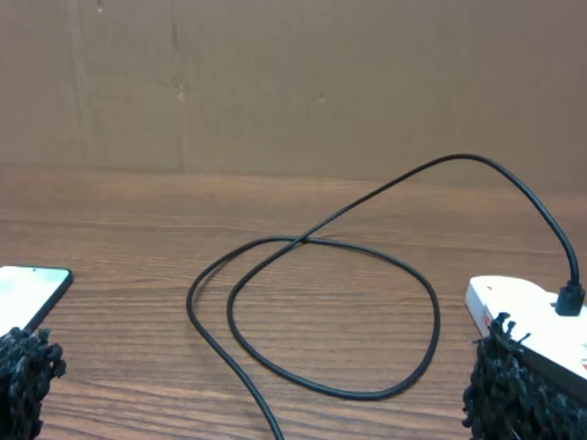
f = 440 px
**would 10 inches of forward travel leave the gripper short of the white adapter
(yes/no)**
no

**Which side would I find the white adapter on relative to my fingers, left or right?**
Pretty sure it's right.

